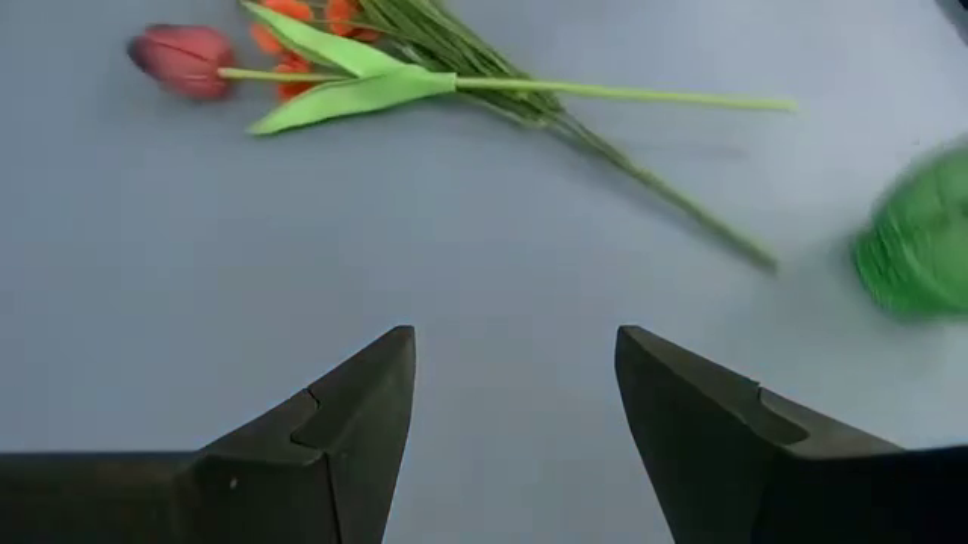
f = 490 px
What's the fingertip-to-target distance if the target is the stems, in inches?
=> 7.9
What's the sideways correction so the jaws line up with the tulip, in inches?
=> left: 6.0
Moving forward 2 inches along where it's aimed, does the hand stay short of the tulip? Answer yes or no.
=> Yes
